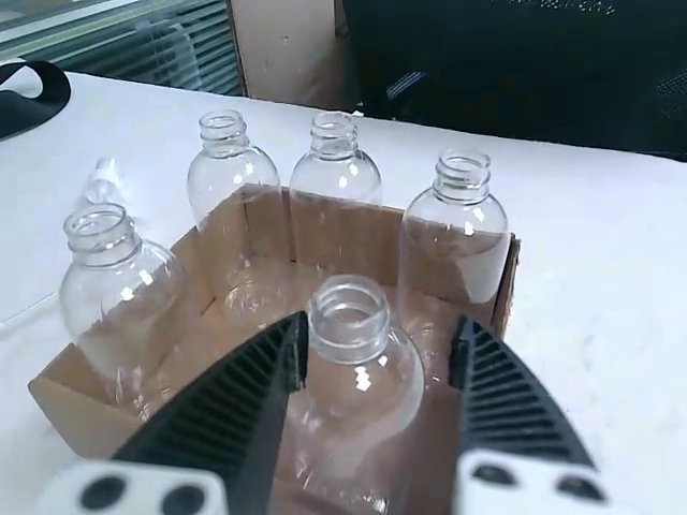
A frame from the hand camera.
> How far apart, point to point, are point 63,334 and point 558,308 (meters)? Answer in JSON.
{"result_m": 0.296}
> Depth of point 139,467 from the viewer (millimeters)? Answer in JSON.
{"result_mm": 77}
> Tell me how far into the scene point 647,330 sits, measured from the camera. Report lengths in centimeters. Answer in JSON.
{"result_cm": 28.0}
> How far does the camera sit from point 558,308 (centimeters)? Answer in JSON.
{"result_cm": 29.8}
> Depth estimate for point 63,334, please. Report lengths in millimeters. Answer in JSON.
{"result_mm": 284}
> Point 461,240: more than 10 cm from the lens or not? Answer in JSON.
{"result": true}
